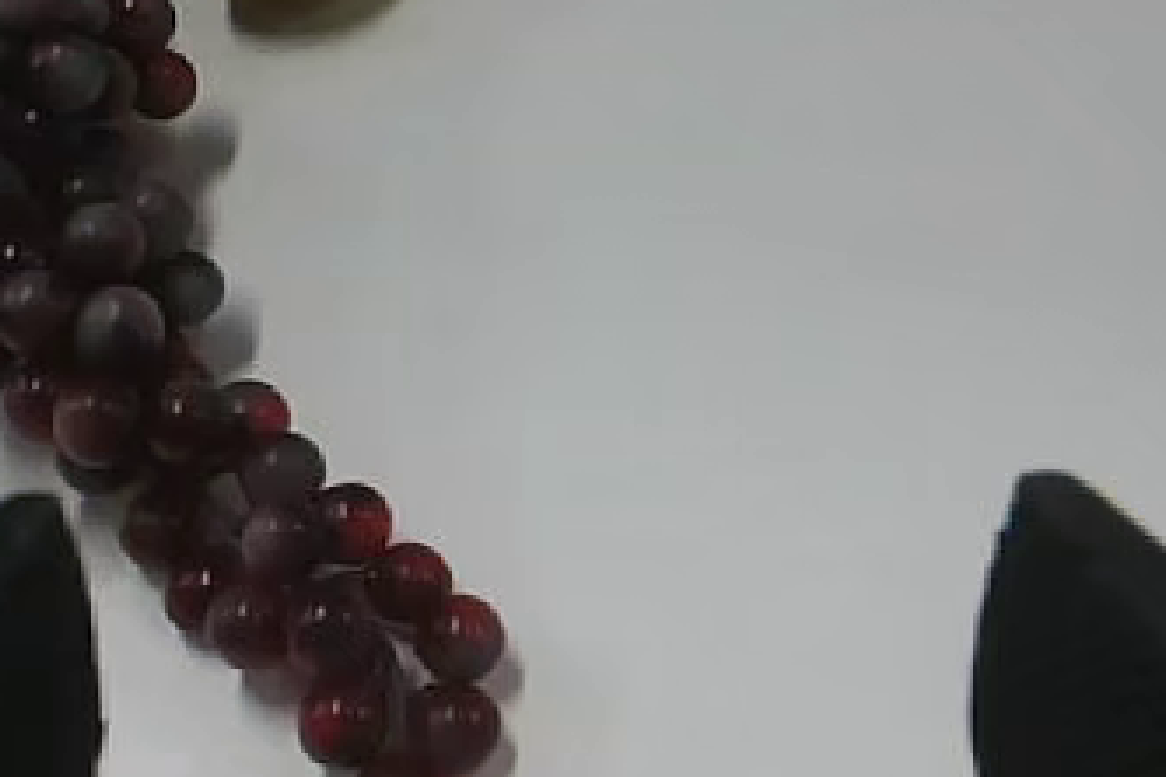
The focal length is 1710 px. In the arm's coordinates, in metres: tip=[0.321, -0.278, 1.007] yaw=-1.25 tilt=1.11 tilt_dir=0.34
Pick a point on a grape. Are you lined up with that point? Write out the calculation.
Grape: at (103, 243)
Where the gripper would land if it went straight down: below the image
Offset right in the image ≈ -0.096 m
Offset up in the image ≈ 0.177 m
Image right, in the arm's axes = (cos(yaw), sin(yaw)) = (cos(-1.25), sin(-1.25)) = (0.315, -0.949)
Image up, in the arm's axes = (-sin(yaw), cos(yaw)) = (0.949, 0.315)
Move = offset right * image right + offset up * image up = -0.096 * (0.315, -0.949) + 0.177 * (0.949, 0.315) = (0.138, 0.147) m
Target = tip + move = (0.321, -0.278) + (0.138, 0.147) = (0.459, -0.131) m
Distance to move = sqrt(0.138^2 + 0.147^2) = 0.202 m
Lined up (within 0.02 m)? 0.202 >= 0.02, so no
